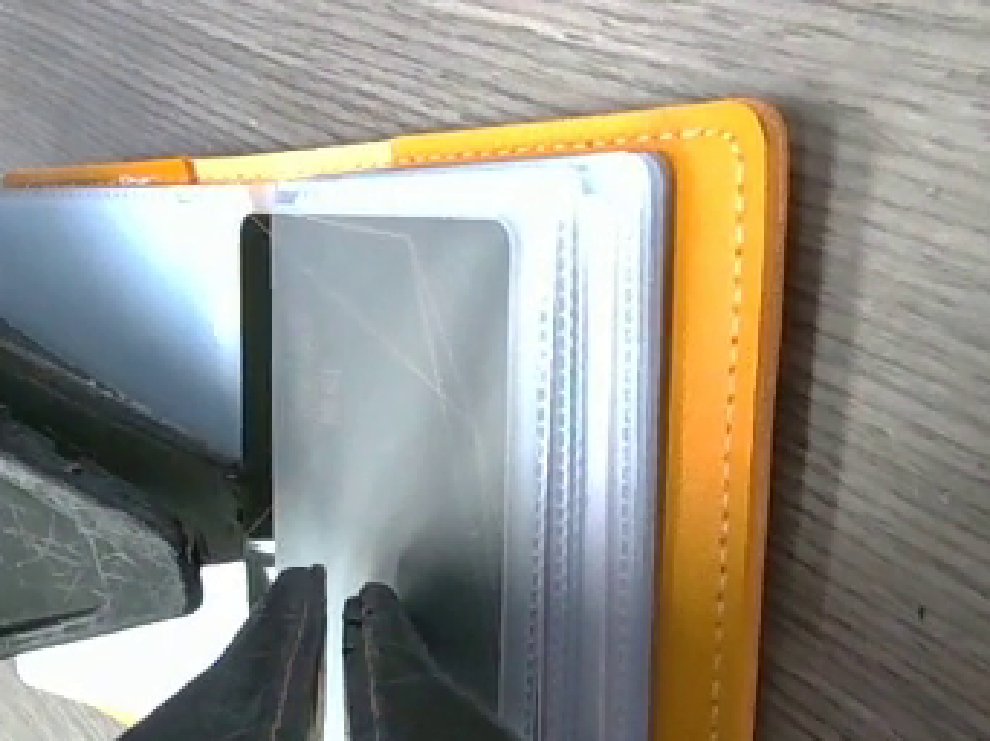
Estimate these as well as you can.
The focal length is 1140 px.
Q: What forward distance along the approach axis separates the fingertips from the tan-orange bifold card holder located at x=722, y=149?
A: 0.012m
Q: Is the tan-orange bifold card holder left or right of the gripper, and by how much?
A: 0.038m to the right
